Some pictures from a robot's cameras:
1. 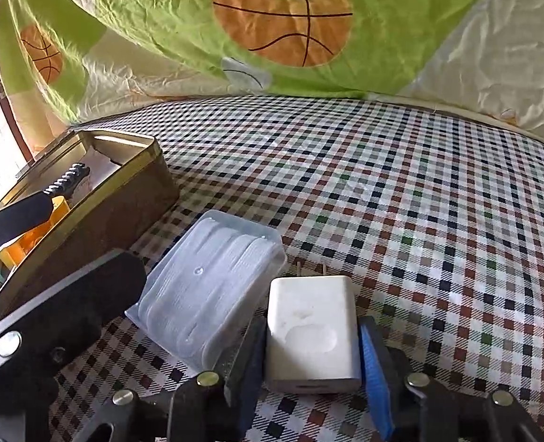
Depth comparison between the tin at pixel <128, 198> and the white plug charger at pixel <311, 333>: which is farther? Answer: the tin
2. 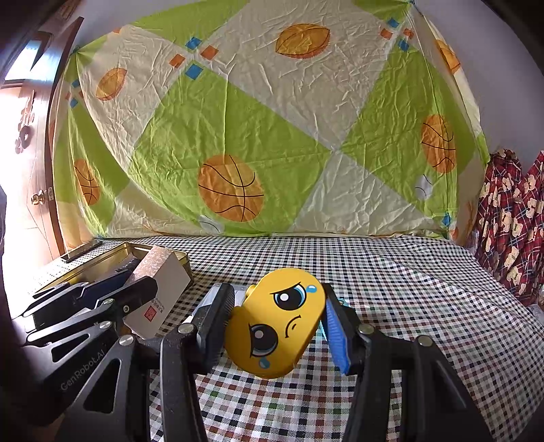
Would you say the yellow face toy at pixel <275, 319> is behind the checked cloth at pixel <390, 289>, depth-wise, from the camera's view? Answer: no
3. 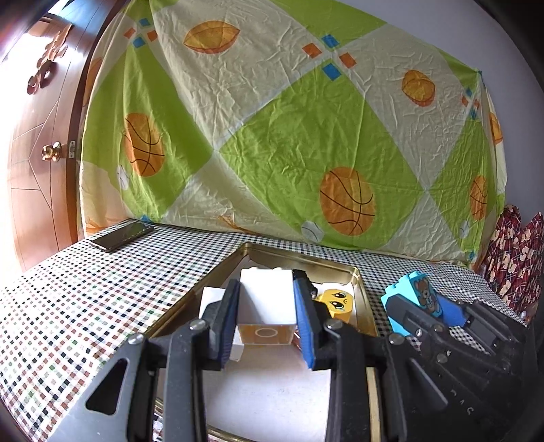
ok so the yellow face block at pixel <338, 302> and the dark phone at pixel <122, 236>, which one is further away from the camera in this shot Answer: the dark phone
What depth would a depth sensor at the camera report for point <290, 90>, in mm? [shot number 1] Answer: 336 mm
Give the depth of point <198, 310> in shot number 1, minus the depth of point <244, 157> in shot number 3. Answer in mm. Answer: -311 mm
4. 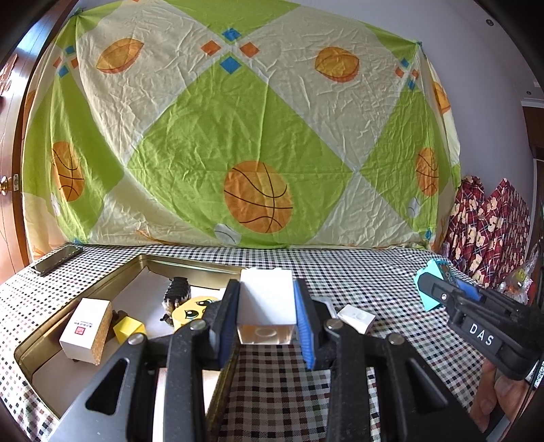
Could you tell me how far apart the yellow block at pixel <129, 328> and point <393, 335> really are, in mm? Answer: 226 mm
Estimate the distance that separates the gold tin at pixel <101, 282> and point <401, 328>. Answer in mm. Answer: 427 mm
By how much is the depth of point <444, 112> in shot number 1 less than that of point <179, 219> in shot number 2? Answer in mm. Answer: 251 mm
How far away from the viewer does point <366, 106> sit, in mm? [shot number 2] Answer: 384 mm
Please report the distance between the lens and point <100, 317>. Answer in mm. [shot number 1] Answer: 67 mm
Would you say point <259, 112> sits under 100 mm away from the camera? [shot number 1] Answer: no
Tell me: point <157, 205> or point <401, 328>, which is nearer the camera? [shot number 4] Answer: point <401, 328>
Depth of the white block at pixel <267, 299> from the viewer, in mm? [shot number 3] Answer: 111 mm
